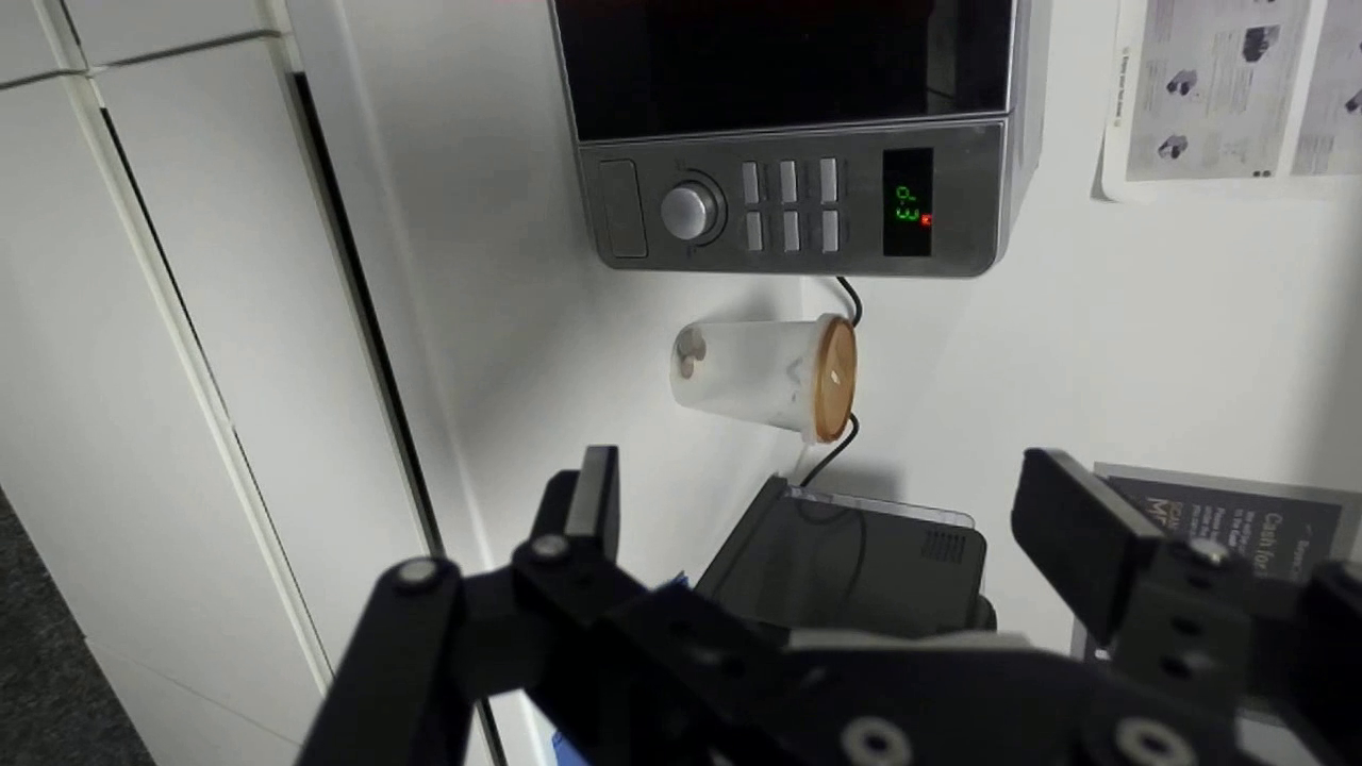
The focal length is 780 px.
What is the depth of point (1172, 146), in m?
0.656
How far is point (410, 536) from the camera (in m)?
0.485
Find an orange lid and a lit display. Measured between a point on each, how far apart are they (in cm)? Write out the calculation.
Orange lid: pixel (837, 379), depth ≈ 56.9 cm
Lit display: pixel (908, 202), depth ≈ 37.5 cm
Difference in the image plane ≈ 8.3 cm
Depth difference = 56.9 - 37.5 = 19.4 cm
Straight-line distance = sqrt(difference in the image plane^2 + depth difference^2) = sqrt(8.3^2 + 19.4^2) = 21.1 cm
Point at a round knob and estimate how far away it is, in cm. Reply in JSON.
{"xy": [691, 212], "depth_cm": 42.1}
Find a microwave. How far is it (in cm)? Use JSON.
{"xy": [785, 73], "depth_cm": 37.8}
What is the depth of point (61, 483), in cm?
71.5
